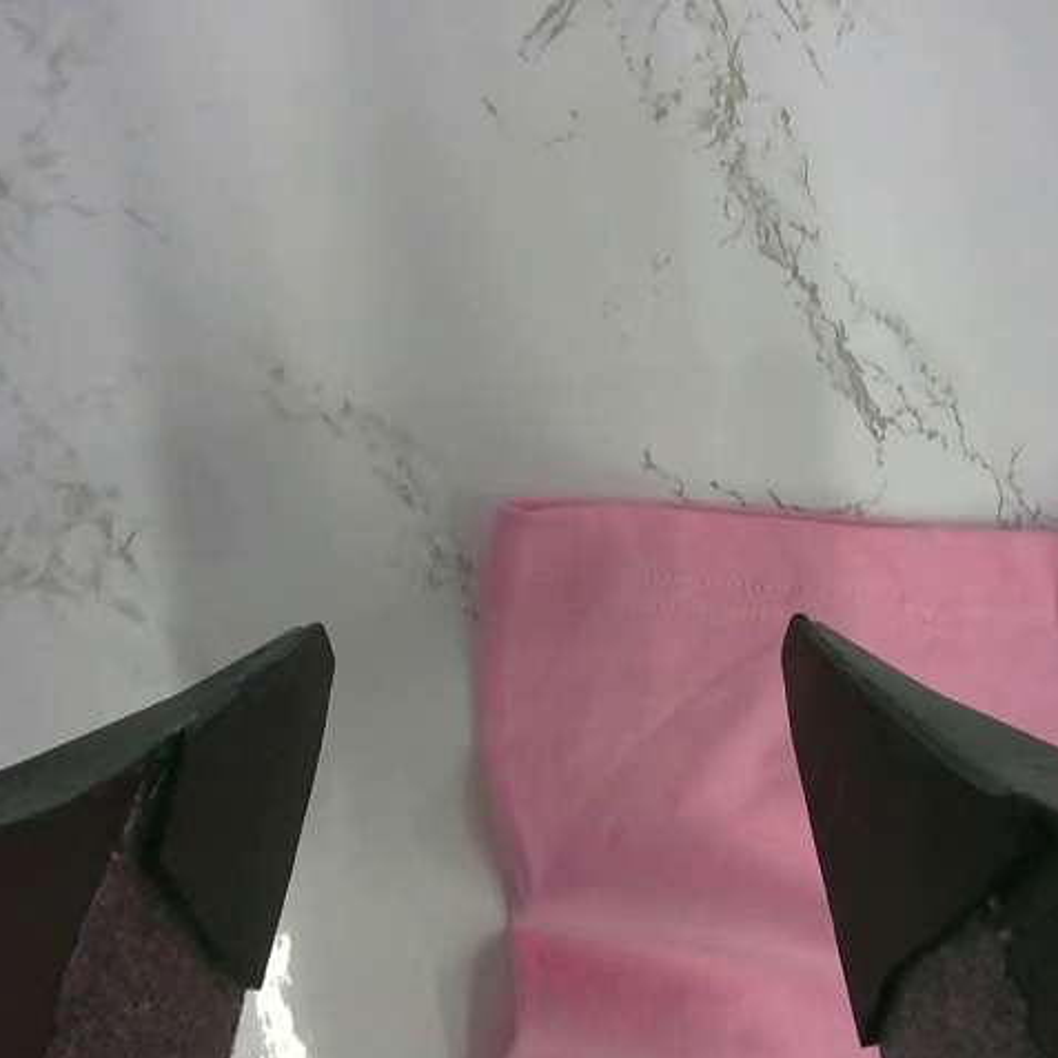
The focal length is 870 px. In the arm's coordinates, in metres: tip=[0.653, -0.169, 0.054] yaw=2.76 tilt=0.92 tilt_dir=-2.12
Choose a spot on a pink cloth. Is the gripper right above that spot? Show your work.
Pink cloth: at (670, 921)
Spot straight below the gripper: (524, 629)
Error right in the picture: about 0.032 m
Error up in the picture: about -0.065 m
Picture right, in the arm's axes = (cos(yaw), sin(yaw)) = (cos(2.76), sin(2.76)) = (-0.928, 0.372)
Picture up, in the arm's axes = (-sin(yaw), cos(yaw)) = (-0.372, -0.928)
Move = error right * picture right + error up * picture up = 0.032 * (-0.928, 0.372) + (-0.065) * (-0.372, -0.928) = (-0.006, 0.072) m
Target = tip + move = (0.653, -0.169) + (-0.006, 0.072) = (0.647, -0.097) m
Distance to move = sqrt((-0.006)^2 + 0.072^2) = 0.072 m
Lined up (within 0.02 m)? 0.072 >= 0.02, so no
